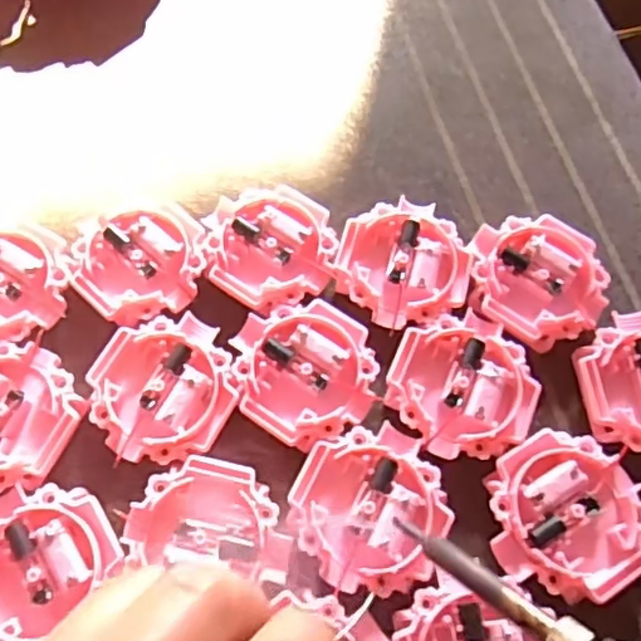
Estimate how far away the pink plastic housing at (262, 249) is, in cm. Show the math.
Edge pixels: (207, 248), (336, 248)
Actual size ≈ 5.4 cm
Apparent size = 336 - 207 = 129 px
Focal length ≈ 700 px
Distance = focal length * actual size / apparent size = 700 * 5.4 / 129 = 29.3 cm
